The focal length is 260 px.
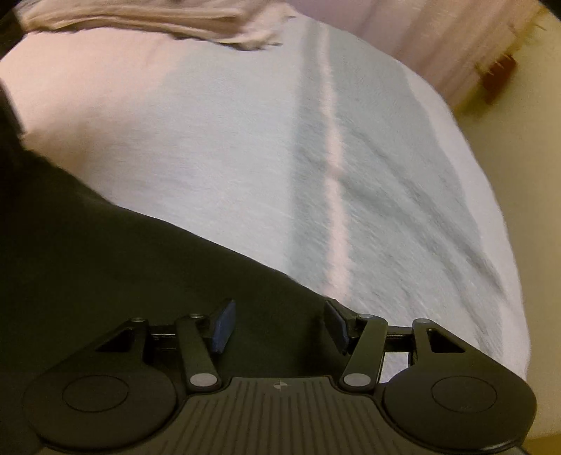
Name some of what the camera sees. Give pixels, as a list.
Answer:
- pants (105, 280)
- pink curtain (438, 35)

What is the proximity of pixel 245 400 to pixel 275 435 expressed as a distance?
1.3 centimetres

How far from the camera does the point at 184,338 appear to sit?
0.077m

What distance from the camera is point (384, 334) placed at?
7.8cm

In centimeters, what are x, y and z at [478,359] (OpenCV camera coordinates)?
(6.1, 3.6, 5.2)

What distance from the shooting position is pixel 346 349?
0.291 ft

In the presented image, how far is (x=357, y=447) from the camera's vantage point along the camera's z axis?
0.034 m

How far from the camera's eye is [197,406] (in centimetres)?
4.6

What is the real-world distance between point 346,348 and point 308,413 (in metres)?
0.048

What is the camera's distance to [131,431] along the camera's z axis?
0.035 meters

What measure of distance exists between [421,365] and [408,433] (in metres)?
0.025

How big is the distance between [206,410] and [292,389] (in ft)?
0.069

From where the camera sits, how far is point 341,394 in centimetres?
5.1

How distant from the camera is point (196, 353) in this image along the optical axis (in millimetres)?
69

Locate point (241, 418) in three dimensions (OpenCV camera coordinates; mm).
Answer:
(-7, 38, 44)
